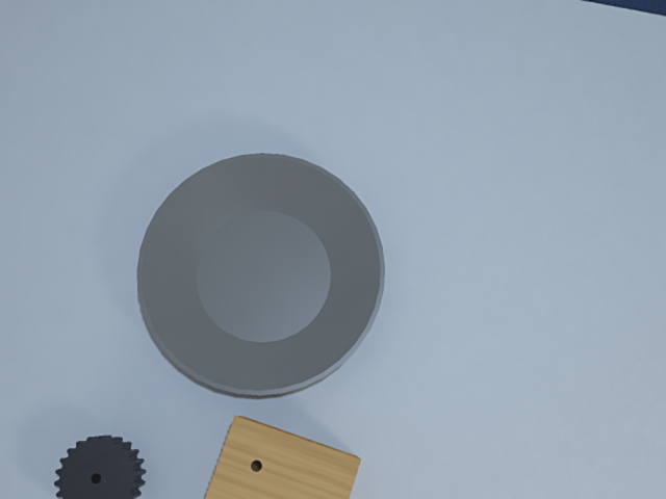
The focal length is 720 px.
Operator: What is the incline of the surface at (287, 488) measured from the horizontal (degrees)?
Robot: 0
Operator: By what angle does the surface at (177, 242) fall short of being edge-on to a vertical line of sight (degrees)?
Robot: 58
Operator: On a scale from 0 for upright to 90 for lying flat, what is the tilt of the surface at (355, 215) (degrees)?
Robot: 57
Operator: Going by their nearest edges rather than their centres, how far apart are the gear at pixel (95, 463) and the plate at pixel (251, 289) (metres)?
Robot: 0.06
